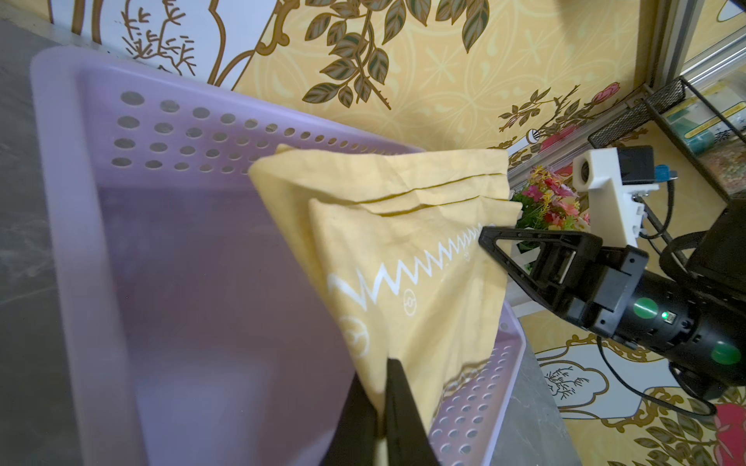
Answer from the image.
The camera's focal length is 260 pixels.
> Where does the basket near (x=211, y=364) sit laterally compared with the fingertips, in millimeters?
100 mm to the left
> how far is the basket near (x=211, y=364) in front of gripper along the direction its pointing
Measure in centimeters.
4.3 cm
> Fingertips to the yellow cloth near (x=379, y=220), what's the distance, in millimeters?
70 mm
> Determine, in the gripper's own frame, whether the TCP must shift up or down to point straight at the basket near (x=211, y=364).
down
